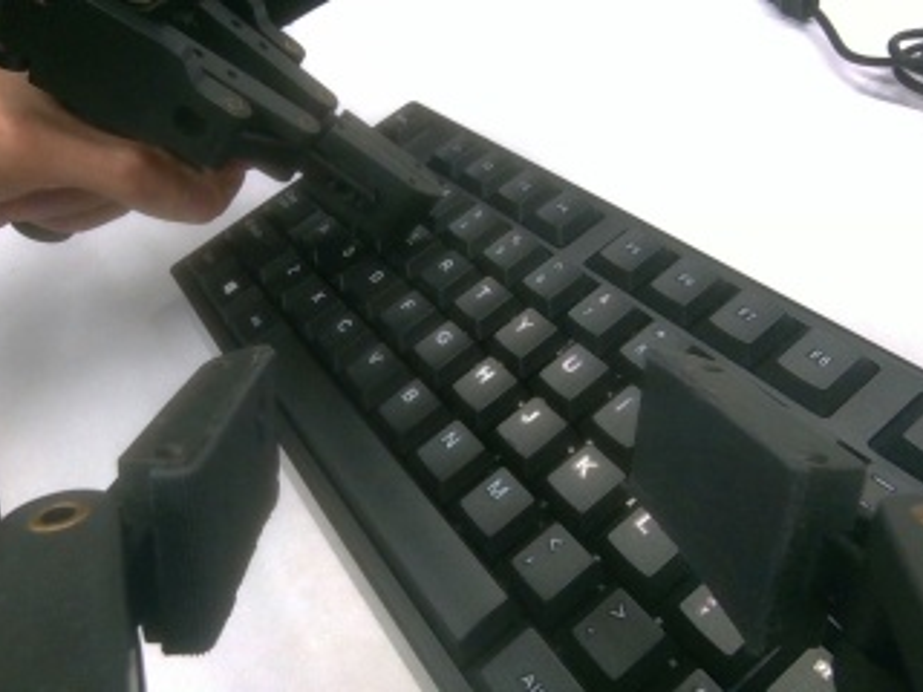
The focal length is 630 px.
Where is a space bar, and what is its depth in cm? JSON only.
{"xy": [454, 589], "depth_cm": 14.1}
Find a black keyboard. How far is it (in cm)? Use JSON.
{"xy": [462, 341], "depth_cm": 18.1}
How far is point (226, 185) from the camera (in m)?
0.196
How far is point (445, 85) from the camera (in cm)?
31.4
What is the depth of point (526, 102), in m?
0.285
